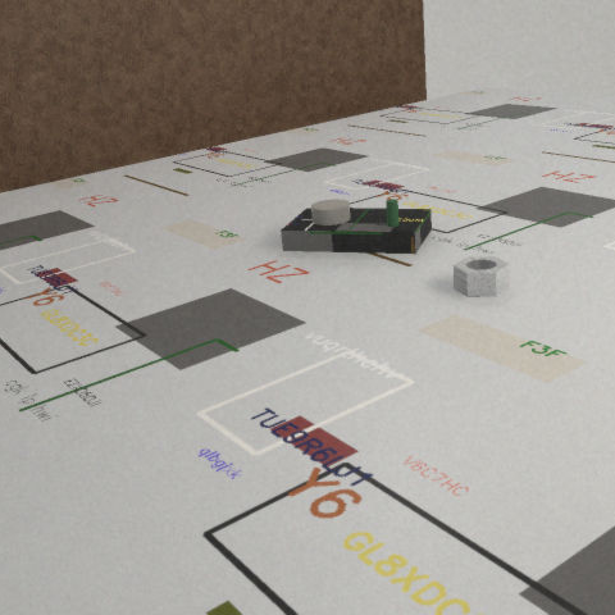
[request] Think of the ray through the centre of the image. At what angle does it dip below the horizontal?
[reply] 22 deg
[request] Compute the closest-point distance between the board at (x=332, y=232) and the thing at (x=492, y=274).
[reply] 5.7 cm
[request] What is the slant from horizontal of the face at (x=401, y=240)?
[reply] 90 deg
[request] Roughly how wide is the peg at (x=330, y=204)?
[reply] 2.5 cm
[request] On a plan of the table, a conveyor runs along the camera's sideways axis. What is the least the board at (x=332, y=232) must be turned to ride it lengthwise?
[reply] 19 deg
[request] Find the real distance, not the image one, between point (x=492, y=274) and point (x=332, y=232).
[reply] 12.6 cm
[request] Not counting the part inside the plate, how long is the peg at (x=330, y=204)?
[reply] 1.0 cm
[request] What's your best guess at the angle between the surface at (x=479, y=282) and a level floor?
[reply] 90 deg
